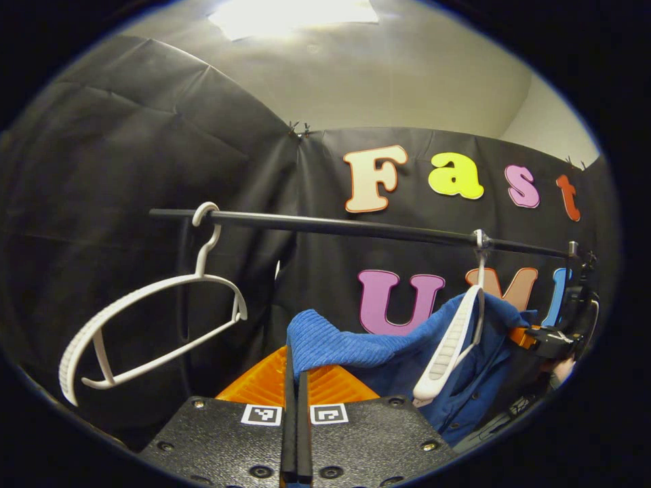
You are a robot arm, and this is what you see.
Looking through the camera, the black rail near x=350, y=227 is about 22.6 centimetres away.
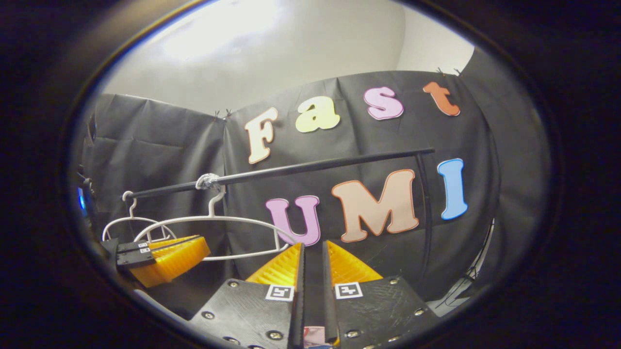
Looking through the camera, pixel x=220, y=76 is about 84.0 centimetres away.
